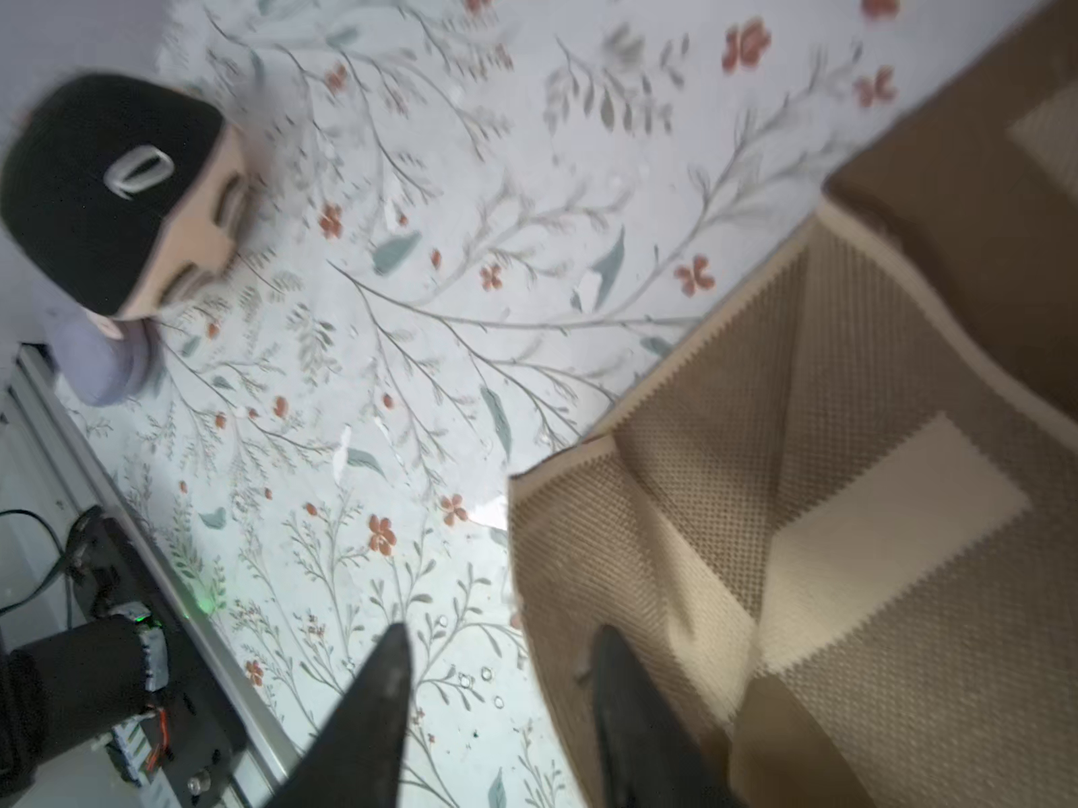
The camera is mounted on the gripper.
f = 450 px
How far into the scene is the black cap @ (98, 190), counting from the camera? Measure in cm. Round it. 21 centimeters.
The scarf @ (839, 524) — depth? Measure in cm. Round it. 14 centimeters.
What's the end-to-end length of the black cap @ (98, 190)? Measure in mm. 102 millimeters.
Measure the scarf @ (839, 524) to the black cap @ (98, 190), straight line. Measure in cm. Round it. 33 centimeters.
